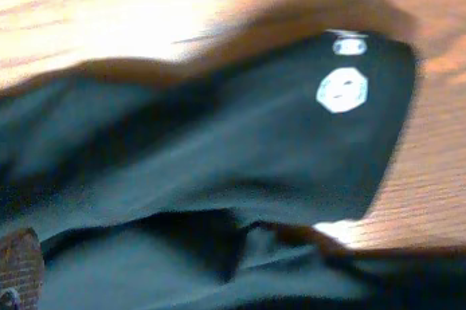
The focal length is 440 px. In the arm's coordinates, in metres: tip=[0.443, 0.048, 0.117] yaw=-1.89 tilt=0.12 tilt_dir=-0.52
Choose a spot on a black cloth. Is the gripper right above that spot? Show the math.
Black cloth: at (151, 176)
Where the gripper would land: (248, 115)
Error right in the image ≈ -0.042 m
Error up in the image ≈ -0.028 m
Image right, in the arm's axes = (cos(yaw), sin(yaw)) = (cos(-1.89), sin(-1.89)) = (-0.314, -0.949)
Image up, in the arm's axes = (-sin(yaw), cos(yaw)) = (0.949, -0.314)
Move = error right × image right + error up × image up = -0.042 × (-0.314, -0.949) + (-0.028) × (0.949, -0.314) = (-0.013, 0.049) m
Target = tip + move = (0.443, 0.048) + (-0.013, 0.049) = (0.430, 0.097) m
Distance to move = √((-0.013)² + 0.049²) = 0.051 m
Lined up (within 0.02 m)? 0.051 ≥ 0.02, so no
